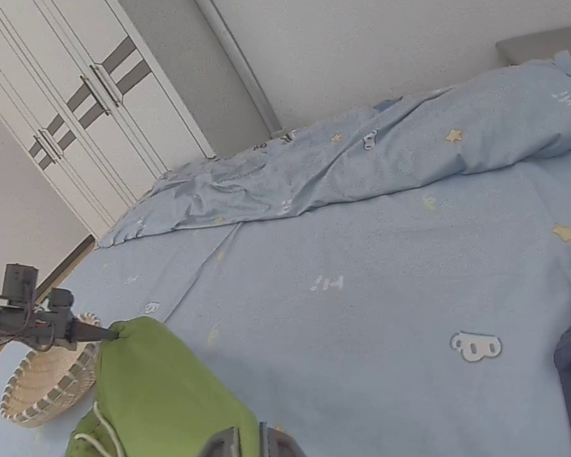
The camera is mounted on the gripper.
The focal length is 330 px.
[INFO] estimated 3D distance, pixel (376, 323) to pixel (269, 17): 5 feet.
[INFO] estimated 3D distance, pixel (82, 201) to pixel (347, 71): 6 feet.
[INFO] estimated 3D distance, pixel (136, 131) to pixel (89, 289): 3 feet.
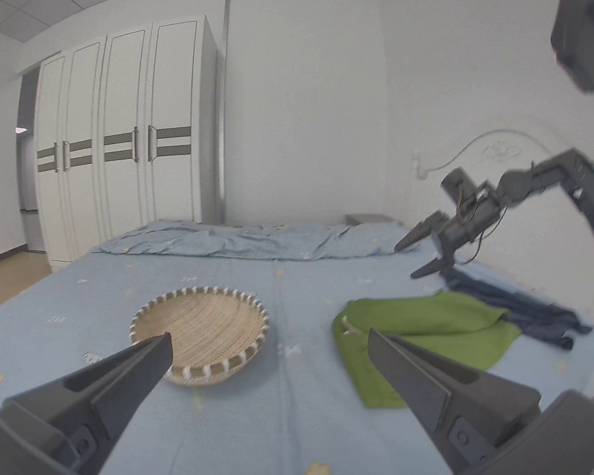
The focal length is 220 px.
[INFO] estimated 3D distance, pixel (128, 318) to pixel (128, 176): 4 feet.
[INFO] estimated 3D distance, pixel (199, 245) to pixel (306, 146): 4 feet.
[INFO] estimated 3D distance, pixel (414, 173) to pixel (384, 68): 4 feet.
